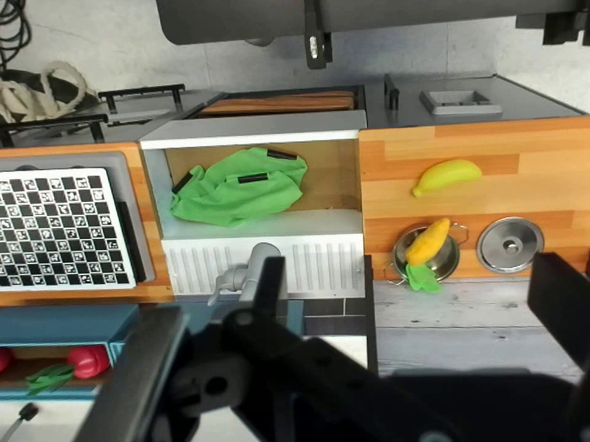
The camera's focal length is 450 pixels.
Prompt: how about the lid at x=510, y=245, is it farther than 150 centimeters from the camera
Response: nope

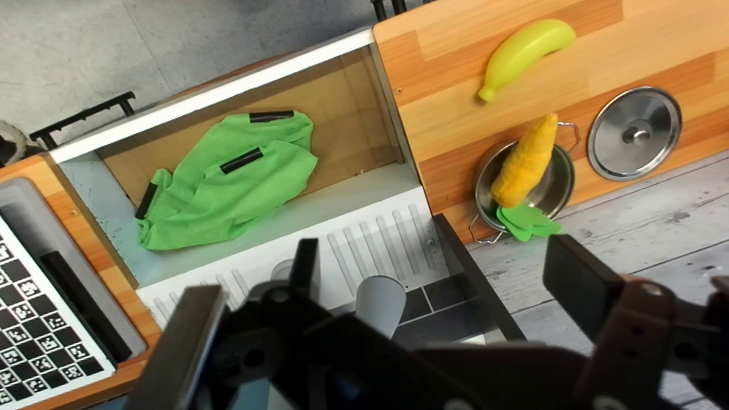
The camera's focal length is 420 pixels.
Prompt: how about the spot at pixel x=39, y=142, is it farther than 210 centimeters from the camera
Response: nope

